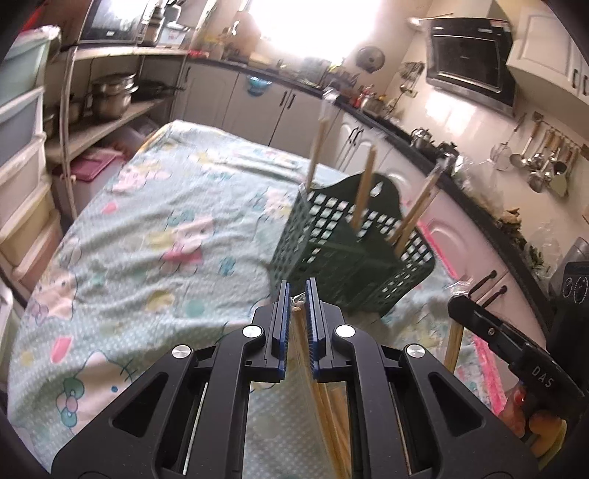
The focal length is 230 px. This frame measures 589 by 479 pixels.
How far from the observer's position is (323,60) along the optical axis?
170.5 centimetres

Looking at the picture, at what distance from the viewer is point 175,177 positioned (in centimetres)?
34.8

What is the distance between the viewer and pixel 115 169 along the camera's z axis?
29.49 inches

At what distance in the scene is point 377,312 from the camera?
301 mm

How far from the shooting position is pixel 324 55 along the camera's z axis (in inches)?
66.12

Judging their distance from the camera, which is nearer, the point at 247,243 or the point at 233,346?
the point at 233,346

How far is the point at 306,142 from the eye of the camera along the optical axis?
5.743ft

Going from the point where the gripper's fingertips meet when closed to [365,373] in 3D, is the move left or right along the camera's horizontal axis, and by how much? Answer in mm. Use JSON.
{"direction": "right", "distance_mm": 22}

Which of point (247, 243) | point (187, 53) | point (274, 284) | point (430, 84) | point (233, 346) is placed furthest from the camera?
point (430, 84)

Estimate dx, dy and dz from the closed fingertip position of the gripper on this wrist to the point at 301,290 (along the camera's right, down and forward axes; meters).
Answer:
(0.008, 0.022, 0.101)

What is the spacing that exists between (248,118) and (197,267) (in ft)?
5.303

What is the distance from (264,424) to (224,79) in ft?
5.906

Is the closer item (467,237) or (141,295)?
(141,295)

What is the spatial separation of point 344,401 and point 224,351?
0.644 feet

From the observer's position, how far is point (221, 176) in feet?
1.323

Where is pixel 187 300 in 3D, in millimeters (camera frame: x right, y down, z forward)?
(-112, 68, 212)

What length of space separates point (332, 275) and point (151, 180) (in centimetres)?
32.0

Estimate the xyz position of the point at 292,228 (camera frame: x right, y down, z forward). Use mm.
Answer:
(-2, -7, 234)

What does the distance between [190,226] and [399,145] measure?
0.961 metres

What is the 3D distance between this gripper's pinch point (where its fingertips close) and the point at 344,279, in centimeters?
11.0

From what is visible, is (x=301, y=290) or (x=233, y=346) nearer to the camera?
(x=233, y=346)

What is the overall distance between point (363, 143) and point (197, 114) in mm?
1242

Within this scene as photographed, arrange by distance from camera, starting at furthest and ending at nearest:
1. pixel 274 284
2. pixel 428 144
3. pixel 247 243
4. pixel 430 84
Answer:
pixel 430 84 → pixel 428 144 → pixel 247 243 → pixel 274 284

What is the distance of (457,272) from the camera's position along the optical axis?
22.19 inches

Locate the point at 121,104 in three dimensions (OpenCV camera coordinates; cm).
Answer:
(-78.0, -58.9, 67.3)

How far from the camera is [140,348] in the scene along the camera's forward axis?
14.5cm

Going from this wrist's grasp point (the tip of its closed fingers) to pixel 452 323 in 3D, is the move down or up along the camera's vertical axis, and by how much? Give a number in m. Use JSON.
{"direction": "down", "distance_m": 0.032}
